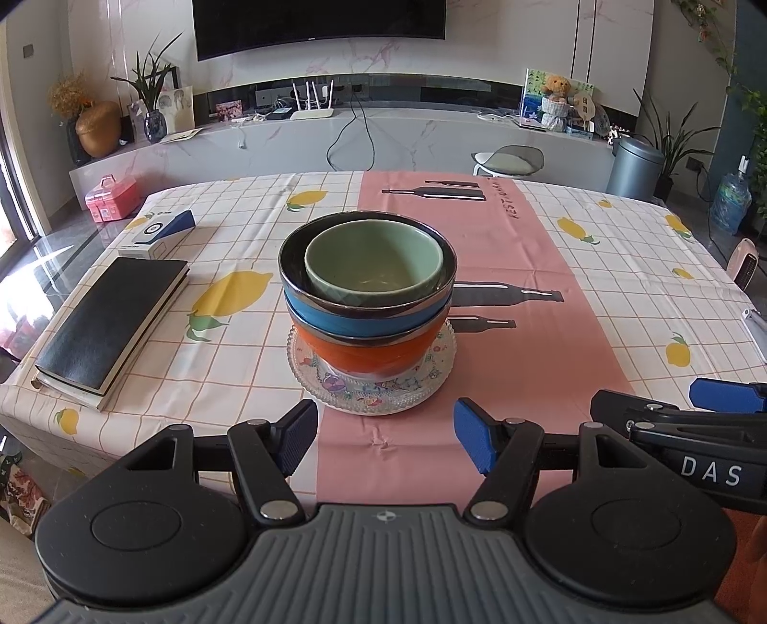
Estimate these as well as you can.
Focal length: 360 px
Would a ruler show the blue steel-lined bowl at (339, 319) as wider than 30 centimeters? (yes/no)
no
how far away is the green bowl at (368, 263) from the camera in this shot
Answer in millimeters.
Roughly 279 millimeters from the viewpoint.
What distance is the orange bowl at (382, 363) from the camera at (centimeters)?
It's about 24.3 centimeters away.
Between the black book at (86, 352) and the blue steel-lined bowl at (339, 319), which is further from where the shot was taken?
I'd go with the black book.
